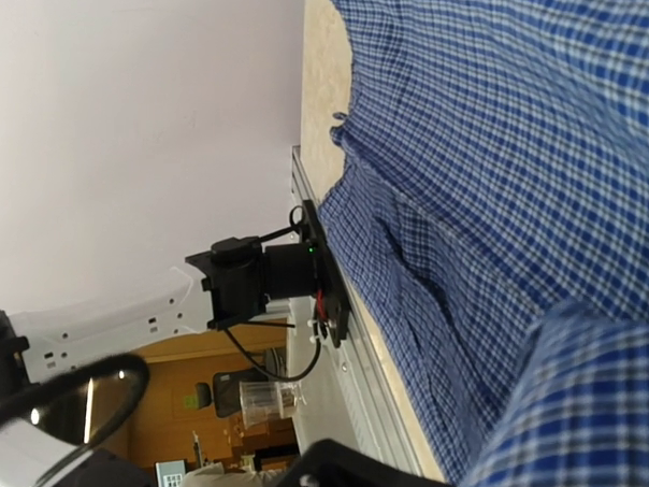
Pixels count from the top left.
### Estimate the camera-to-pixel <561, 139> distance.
7.1 in

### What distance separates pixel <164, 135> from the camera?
28.3 in

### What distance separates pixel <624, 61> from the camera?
4.6 in

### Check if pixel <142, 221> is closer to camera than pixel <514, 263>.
nope

